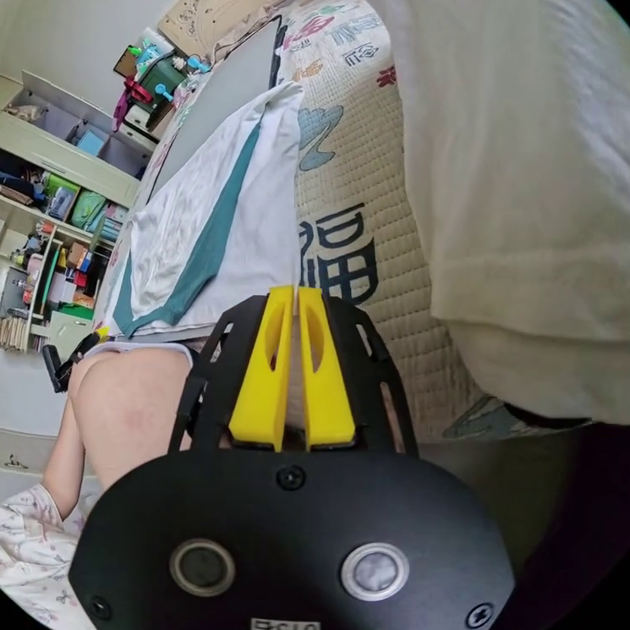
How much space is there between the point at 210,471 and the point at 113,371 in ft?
0.656

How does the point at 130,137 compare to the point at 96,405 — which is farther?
the point at 130,137

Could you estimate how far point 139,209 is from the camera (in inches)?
22.30

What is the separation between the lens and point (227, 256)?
23.8 cm

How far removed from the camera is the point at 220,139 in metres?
0.321

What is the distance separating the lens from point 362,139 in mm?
184

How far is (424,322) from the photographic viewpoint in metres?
0.143

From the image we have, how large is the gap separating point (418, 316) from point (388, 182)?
106 mm

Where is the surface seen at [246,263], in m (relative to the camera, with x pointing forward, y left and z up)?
(0.221, 0.066, 0.050)

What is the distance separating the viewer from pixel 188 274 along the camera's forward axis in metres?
0.250

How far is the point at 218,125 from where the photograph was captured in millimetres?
347

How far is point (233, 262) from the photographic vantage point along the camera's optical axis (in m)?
0.231

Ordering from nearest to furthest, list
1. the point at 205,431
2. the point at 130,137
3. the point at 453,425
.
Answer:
the point at 205,431 < the point at 453,425 < the point at 130,137

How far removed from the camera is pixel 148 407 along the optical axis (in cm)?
16.3

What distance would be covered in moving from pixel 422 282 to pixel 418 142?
87 mm

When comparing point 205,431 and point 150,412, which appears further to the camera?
point 150,412

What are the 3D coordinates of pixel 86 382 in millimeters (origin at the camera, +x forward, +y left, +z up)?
(153, 209, -69)

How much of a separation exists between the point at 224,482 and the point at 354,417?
39mm

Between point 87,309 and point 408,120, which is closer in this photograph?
point 408,120

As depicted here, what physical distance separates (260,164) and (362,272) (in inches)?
7.38

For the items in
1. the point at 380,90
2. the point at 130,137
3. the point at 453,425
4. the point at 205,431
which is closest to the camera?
the point at 205,431

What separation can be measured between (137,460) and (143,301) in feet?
0.918

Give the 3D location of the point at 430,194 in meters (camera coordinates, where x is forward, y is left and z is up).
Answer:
(0.082, -0.047, 0.047)
